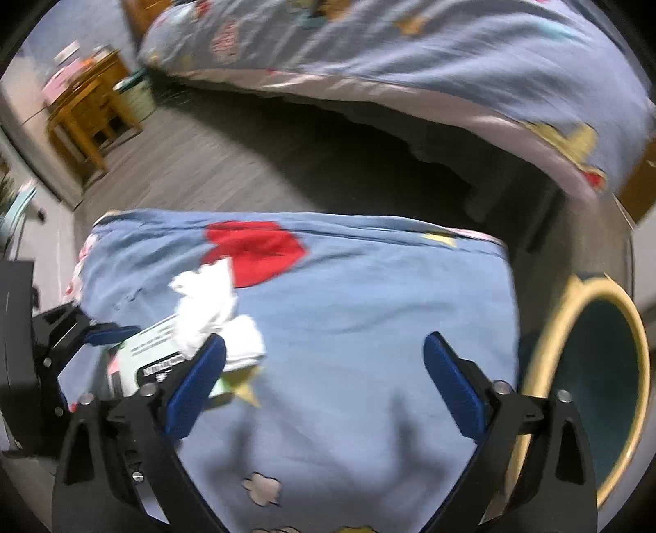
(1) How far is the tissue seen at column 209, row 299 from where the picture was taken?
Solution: ~6.6 inches
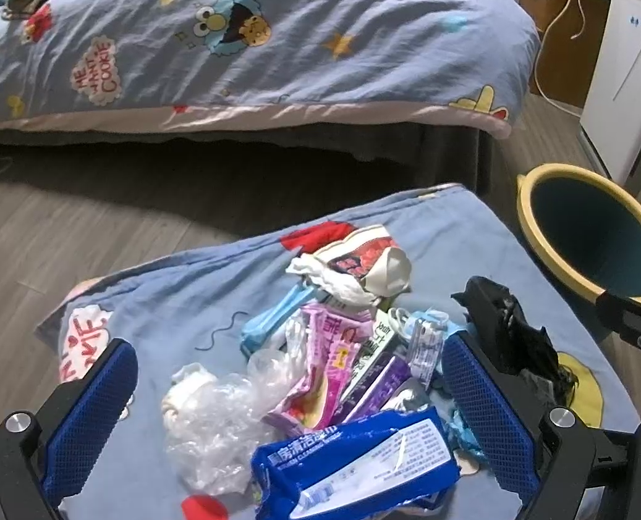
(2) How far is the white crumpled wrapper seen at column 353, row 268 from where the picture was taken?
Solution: ~14.1 inches
